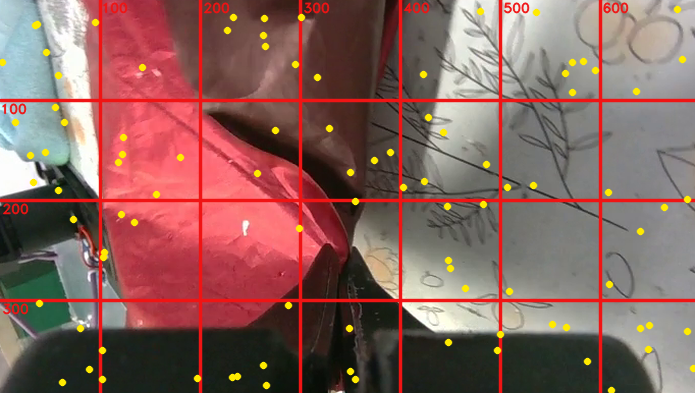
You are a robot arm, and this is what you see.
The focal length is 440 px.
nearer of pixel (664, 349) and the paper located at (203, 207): Pixel (664, 349)
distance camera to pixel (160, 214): 18.6 cm
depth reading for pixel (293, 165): 13.5 cm
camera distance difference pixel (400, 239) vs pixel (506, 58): 4.3 cm
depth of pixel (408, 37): 12.0 cm
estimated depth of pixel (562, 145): 10.0 cm
